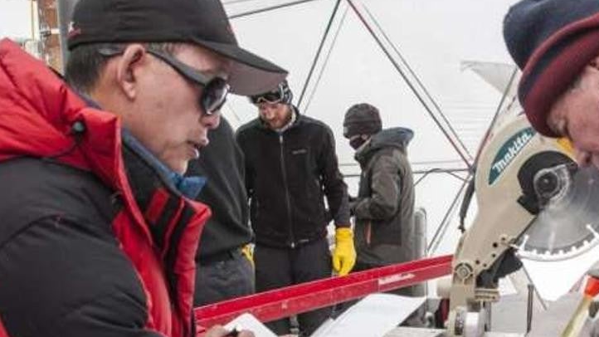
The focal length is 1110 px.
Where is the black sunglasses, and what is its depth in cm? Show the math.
Location: (197, 77)
Edge pixels: (104, 48), (226, 98)
Apparent span = √((226 − 104)² + (98 − 48)²) = 132 px
True span ≈ 16.5 cm
Distance from the camera = focal length × true span ÷ apparent span = 1110 × 16.5 ÷ 132 = 138.8 cm
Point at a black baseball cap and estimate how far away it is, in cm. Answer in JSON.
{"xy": [166, 21], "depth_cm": 134.2}
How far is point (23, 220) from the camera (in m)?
1.155
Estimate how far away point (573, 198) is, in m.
1.921
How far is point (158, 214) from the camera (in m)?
1.326
